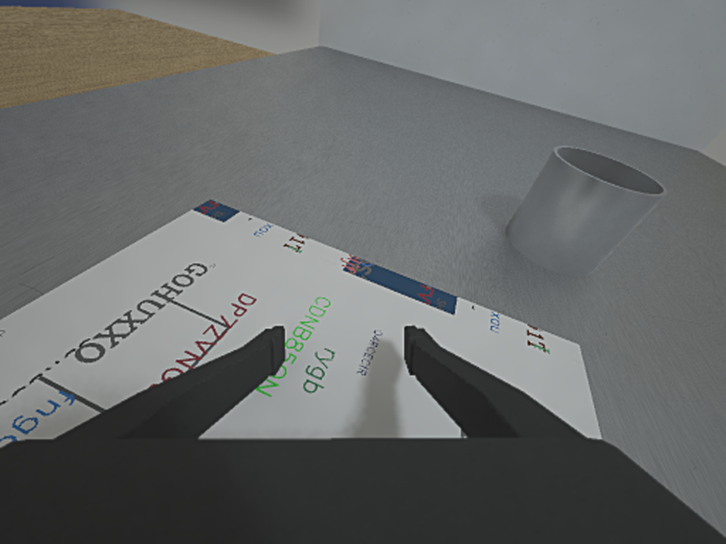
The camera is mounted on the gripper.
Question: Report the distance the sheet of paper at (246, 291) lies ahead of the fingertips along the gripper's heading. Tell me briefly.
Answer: Approx. 3.3 cm.

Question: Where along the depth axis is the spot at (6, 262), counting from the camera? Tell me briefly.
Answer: Roughly 17.0 cm.

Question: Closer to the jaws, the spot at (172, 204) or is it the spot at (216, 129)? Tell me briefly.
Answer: The spot at (172, 204) is nearer.

